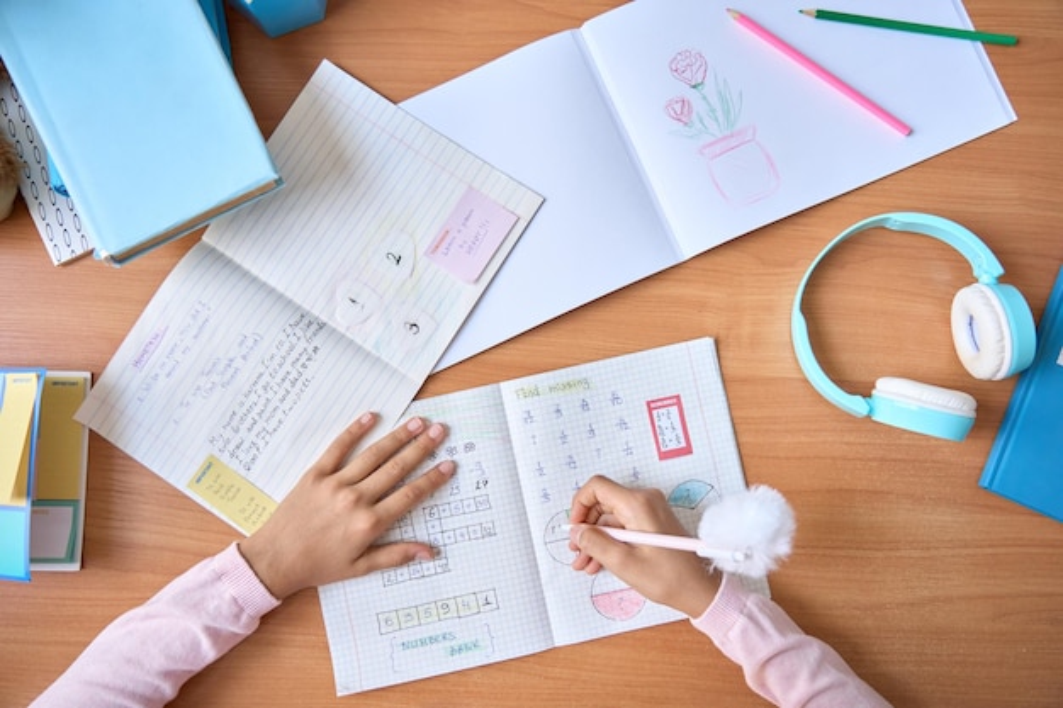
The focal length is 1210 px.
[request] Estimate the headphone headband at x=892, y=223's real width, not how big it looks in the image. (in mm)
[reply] 163 millimetres.
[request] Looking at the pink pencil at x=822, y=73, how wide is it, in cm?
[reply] 0.8 centimetres.
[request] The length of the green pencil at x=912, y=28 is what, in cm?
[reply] 17.6 centimetres.
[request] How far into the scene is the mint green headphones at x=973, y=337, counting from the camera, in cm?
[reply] 92.8 centimetres.
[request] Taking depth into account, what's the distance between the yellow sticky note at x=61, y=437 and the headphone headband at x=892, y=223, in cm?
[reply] 66.3 centimetres.
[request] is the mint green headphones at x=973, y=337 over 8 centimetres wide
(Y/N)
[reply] Y.
